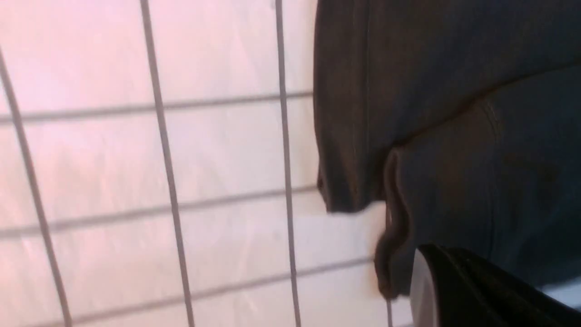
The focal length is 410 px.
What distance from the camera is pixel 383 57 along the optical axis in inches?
6.84

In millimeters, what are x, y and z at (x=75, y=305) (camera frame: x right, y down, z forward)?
(-89, 56, 169)

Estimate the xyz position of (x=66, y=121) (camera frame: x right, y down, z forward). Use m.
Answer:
(-0.082, -0.017, 0.150)

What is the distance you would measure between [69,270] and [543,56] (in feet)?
0.760

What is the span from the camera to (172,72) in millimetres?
155

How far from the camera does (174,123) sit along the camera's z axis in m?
0.160

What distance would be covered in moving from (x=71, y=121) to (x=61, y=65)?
0.020 meters

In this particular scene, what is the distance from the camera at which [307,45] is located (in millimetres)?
165

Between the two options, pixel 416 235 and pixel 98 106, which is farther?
pixel 416 235

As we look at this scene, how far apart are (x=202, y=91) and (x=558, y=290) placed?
22.4cm

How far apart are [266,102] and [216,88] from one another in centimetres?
2.1

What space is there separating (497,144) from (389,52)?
0.223ft

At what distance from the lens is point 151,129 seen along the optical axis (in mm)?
159

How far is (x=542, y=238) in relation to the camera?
0.209m

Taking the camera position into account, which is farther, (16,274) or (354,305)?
(354,305)

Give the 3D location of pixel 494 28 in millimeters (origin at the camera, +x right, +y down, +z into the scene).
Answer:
(91, -63, 185)

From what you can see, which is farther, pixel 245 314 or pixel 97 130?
pixel 245 314

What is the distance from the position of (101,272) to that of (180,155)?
0.192 ft

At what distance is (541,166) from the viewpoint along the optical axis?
19.9cm

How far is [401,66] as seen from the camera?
0.580 feet

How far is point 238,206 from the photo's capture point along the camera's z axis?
0.177 m
